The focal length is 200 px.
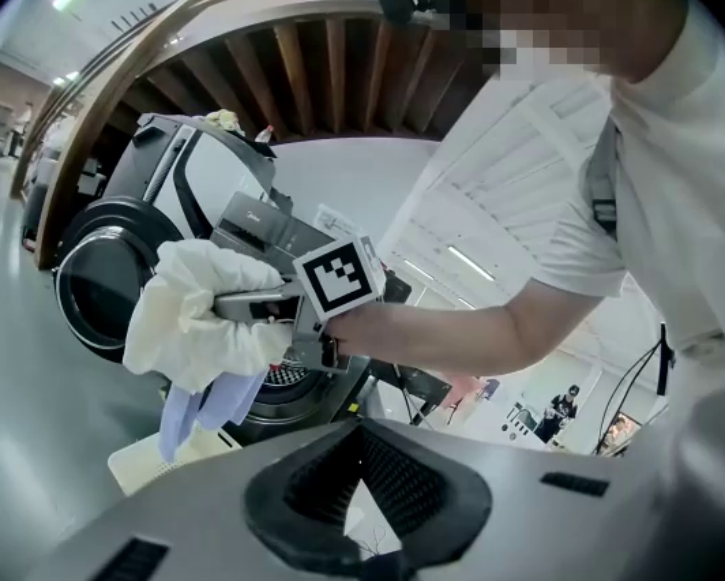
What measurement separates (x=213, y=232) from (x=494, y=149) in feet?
7.825

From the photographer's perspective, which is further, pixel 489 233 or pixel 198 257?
pixel 489 233

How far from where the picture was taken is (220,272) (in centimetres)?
20.2

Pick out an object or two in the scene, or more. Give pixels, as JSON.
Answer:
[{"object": "washing machine", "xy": [100, 282]}, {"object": "basket", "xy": [141, 460]}]

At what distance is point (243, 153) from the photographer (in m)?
0.681

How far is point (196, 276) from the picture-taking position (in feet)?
0.624

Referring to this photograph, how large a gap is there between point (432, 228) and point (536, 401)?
14.654 feet

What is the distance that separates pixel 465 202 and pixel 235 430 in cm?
328.6

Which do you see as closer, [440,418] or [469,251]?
[440,418]

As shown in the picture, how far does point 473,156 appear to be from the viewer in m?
1.899

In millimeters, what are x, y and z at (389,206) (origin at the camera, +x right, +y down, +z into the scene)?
(264, -836, 1991)

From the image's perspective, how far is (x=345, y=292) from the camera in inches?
7.67

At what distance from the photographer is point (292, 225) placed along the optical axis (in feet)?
1.726

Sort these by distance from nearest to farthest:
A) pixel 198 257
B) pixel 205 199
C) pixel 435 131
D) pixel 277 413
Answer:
pixel 198 257 < pixel 277 413 < pixel 205 199 < pixel 435 131

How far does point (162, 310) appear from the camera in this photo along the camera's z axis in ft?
0.545

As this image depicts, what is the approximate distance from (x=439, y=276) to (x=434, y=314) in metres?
4.822

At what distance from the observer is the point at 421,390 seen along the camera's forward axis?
3.315ft

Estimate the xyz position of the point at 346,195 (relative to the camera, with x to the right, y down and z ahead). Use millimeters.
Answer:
(-146, -923, 1927)
